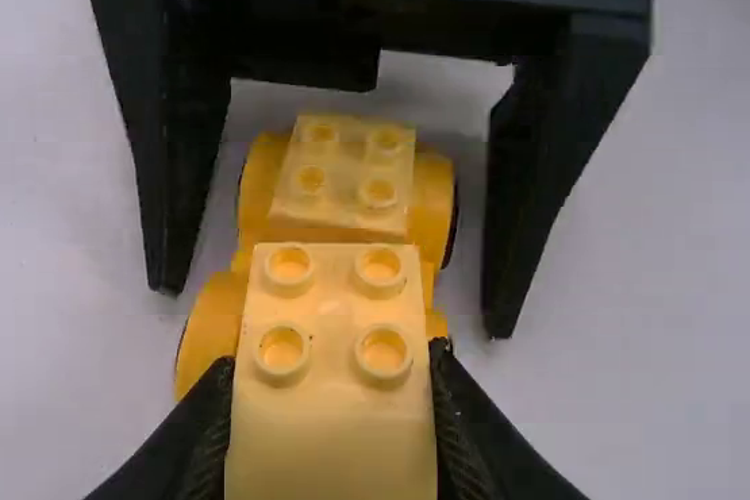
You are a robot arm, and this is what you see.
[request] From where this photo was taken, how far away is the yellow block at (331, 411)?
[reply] 7.9 cm
